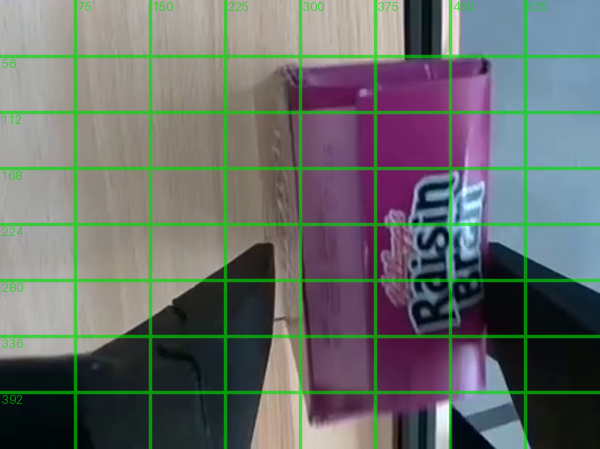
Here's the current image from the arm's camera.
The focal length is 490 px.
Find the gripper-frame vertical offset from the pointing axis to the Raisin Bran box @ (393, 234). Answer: up 18 millimetres
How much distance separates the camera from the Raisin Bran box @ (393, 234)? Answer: approx. 82 millimetres
